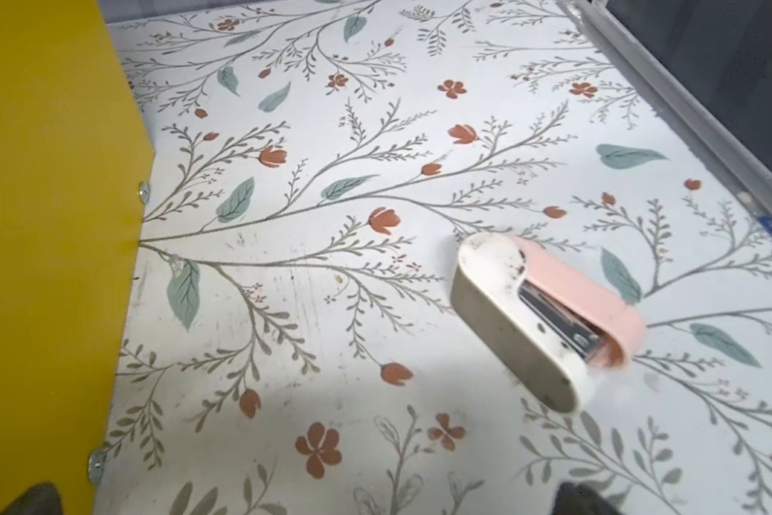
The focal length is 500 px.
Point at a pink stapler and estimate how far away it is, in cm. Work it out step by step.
Pixel: (555, 326)
Endpoints: (494, 352), (576, 270)
Span in pixels = sqrt((576 - 494)**2 + (352 - 270)**2) = 116 px
True span ~ 4.2 cm
Distance from the camera = focal length * true span / span in pixels = 500 * 4.2 / 116 = 18.1 cm
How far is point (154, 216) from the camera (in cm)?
25.8
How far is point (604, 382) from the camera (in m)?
0.187
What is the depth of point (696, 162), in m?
0.254
